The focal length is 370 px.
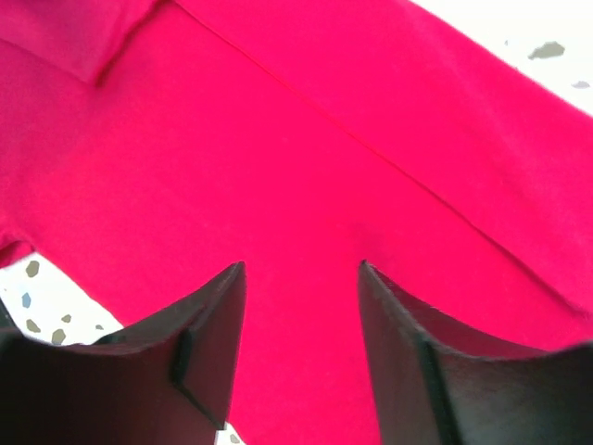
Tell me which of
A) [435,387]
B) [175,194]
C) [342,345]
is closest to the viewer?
[435,387]

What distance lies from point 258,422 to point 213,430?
0.754ft

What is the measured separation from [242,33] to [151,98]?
9.6cm

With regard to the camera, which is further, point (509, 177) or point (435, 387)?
point (509, 177)

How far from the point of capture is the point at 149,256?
318 millimetres

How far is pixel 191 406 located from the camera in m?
0.076

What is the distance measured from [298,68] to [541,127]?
0.595ft

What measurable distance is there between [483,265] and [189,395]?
240 mm

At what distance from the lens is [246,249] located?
298 mm

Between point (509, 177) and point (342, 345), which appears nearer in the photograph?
point (509, 177)

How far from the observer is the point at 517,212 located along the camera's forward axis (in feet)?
0.831

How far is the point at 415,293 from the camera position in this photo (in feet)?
0.887

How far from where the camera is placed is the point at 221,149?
11.87 inches

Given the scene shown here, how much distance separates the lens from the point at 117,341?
0.231 feet

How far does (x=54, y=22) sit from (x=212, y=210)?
0.235m

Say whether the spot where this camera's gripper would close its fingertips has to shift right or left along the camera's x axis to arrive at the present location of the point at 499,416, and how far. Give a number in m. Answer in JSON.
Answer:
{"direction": "right", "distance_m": 0.027}

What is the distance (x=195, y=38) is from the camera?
0.304 meters

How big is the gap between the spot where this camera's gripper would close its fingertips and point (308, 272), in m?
0.139

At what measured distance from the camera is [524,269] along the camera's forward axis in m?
0.254

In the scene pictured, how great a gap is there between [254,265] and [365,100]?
0.509 ft

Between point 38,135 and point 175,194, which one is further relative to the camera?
point 38,135

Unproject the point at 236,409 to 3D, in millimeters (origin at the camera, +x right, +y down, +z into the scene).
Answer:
(-56, 150, 301)

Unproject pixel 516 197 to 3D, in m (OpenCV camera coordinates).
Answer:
(0.149, -0.021, 0.254)

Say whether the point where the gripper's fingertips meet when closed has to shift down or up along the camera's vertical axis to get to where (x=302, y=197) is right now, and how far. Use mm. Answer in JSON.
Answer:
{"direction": "up", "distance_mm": 42}

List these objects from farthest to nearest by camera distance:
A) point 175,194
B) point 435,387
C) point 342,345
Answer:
1. point 175,194
2. point 342,345
3. point 435,387

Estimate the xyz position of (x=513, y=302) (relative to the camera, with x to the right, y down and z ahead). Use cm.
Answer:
(14.9, 5.3, 25.6)

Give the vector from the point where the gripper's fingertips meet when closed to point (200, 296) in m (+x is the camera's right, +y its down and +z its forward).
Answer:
(-0.029, 0.002, -0.044)
